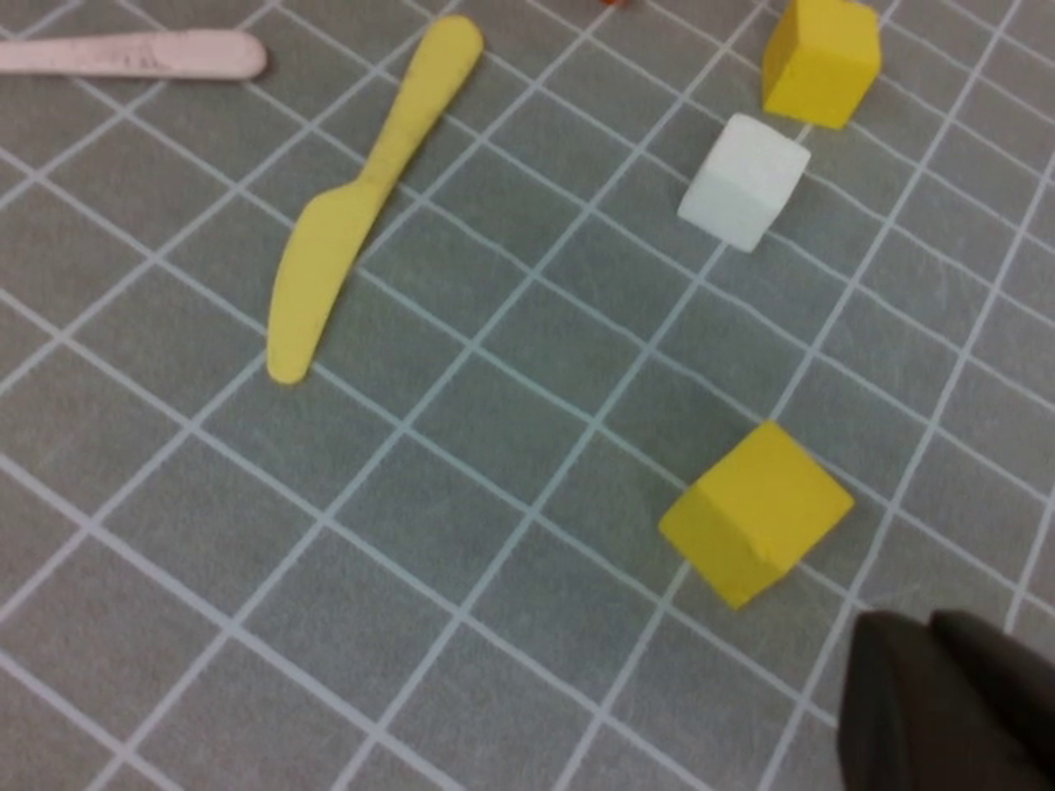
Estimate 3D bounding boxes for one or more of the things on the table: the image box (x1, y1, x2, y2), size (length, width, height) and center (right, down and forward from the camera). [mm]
1. yellow cube: [659, 422, 854, 608]; [36, 35, 36]; [65, 37, 297] mm
2. white cube: [678, 114, 811, 252]; [34, 32, 28]; [78, -76, 370] mm

